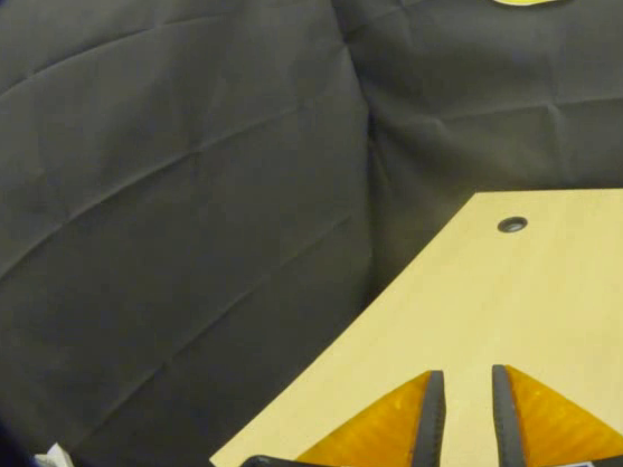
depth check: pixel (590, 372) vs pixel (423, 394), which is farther Pixel (590, 372)
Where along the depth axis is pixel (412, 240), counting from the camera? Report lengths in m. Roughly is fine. 1.07 metres
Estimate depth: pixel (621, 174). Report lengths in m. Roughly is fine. 0.54 metres
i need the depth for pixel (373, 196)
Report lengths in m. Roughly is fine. 1.07 metres
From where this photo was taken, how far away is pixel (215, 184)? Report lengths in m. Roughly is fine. 0.77 metres
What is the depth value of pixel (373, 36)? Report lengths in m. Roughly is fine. 0.83 metres
